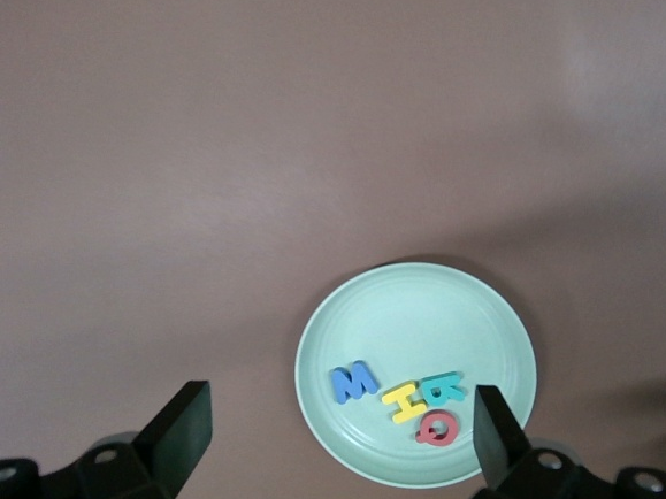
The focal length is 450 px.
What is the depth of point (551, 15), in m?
0.340
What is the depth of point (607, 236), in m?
0.362
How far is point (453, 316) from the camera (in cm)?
37.5
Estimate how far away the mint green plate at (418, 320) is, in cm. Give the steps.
True span ~ 19.6 cm
Opposite edges: (333, 456), (493, 291)
Apparent span = sqrt((493 - 333)**2 + (456 - 291)**2) = 230 px
Depth = focal length * true span / apparent span = 450 * 19.6 / 230 = 38.3 cm
